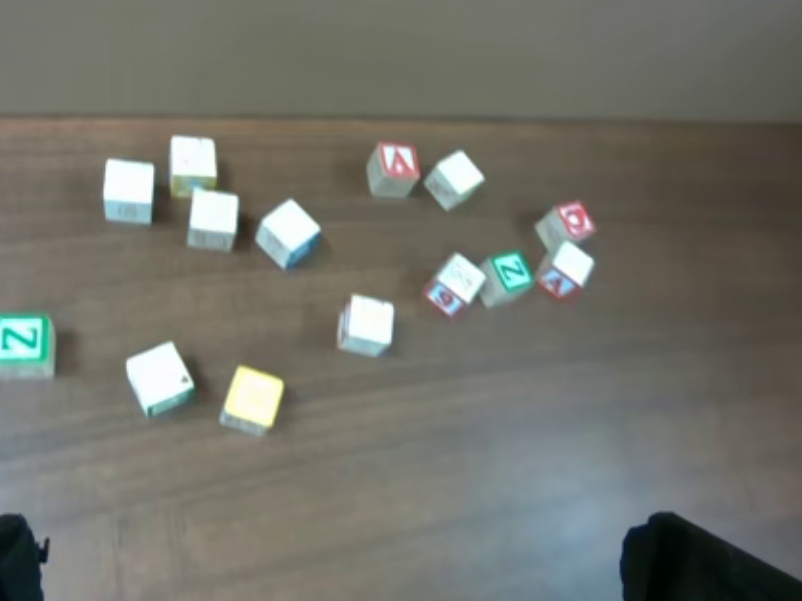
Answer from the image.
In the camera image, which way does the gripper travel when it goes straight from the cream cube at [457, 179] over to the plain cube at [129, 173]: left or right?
Left
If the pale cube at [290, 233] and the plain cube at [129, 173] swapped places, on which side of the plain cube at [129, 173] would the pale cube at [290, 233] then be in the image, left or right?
Left
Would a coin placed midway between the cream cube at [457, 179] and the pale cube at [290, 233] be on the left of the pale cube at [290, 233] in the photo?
No
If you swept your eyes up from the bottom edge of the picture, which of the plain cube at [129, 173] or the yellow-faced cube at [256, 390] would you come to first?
The yellow-faced cube
